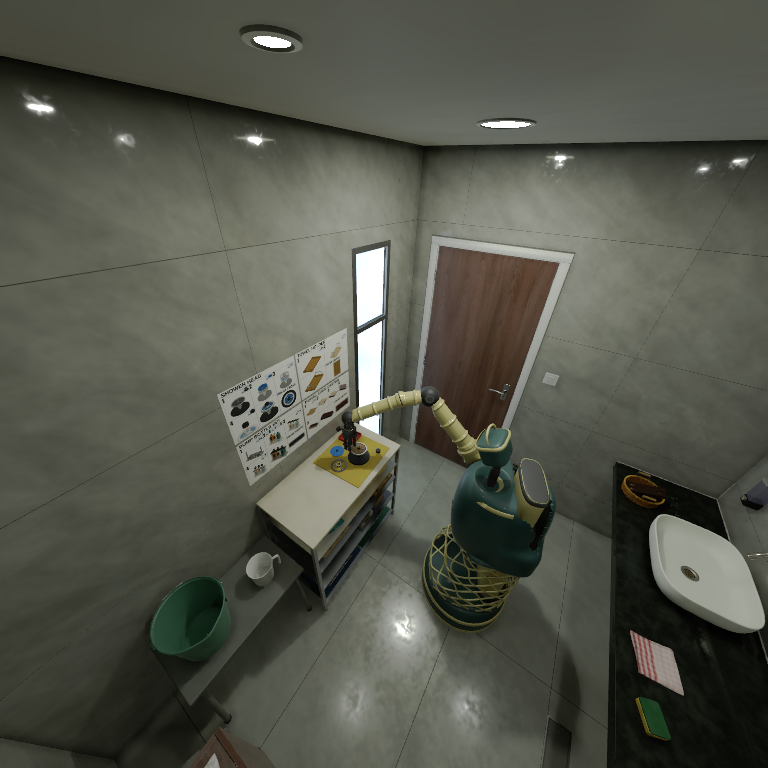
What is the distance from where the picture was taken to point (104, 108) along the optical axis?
2.372ft

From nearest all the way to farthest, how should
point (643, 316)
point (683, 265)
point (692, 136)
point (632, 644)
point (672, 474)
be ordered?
point (692, 136) < point (632, 644) < point (683, 265) < point (643, 316) < point (672, 474)

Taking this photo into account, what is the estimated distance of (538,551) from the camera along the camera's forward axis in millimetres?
1447

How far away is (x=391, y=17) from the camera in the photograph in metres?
0.39

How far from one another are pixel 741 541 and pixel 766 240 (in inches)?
59.80

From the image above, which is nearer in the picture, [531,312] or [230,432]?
[230,432]

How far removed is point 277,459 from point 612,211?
2242mm

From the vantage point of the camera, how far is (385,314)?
2.16m

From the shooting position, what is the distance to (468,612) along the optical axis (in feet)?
5.92

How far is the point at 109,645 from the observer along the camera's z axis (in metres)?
1.22

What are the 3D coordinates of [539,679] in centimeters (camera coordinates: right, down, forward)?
(90.9, 172.7, 172.8)

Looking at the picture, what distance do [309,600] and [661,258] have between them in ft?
9.53

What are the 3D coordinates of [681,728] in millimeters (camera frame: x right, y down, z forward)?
(1080, 1250, 1073)

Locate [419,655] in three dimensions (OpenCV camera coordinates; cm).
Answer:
(21.6, 165.1, 179.8)

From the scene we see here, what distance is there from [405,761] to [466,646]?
1.972ft

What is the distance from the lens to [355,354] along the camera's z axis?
2.01 meters

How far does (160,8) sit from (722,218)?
2081 millimetres

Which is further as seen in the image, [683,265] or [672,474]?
[672,474]

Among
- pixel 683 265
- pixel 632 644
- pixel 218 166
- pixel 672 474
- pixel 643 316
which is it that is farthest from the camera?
pixel 672 474

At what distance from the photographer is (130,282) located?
2.880 feet

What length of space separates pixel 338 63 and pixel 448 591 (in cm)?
240.0

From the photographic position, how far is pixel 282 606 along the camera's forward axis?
1.98 m
